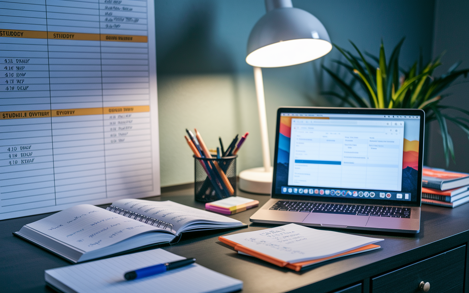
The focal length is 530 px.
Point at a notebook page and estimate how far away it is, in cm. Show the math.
Location: (299, 242)
Opposite edges: (224, 236), (381, 240)
Size in the image = √((381 − 224)² + (240 − 236)²) = 157 px
True size ≈ 26.5 cm
Depth = focal length × true size ÷ size in the image = 530 × 26.5 ÷ 157 = 89.5 cm
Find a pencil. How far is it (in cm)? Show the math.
Location: (215, 163)
Opposite edges: (194, 129), (233, 193)
Size in the image = √((233 − 194)² + (193 − 129)²) = 75 px
True size ≈ 17.2 cm
Depth = focal length × true size ÷ size in the image = 530 × 17.2 ÷ 75 = 121.5 cm
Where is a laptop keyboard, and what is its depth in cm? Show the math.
Location: (343, 209)
Opposite edges: (272, 206), (409, 212)
Size in the image = √((409 − 272)² + (212 − 206)²) = 137 px
True size ≈ 27.8 cm
Depth = focal length × true size ÷ size in the image = 530 × 27.8 ÷ 137 = 107.5 cm
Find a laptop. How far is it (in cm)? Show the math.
Location: (347, 169)
Opposite edges: (274, 173), (421, 163)
Size in the image = √((421 − 274)² + (173 − 163)²) = 147 px
True size ≈ 31.5 cm
Depth = focal length × true size ÷ size in the image = 530 × 31.5 ÷ 147 = 113.6 cm
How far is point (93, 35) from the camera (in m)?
1.151
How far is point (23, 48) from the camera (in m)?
1.071
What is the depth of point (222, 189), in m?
1.205
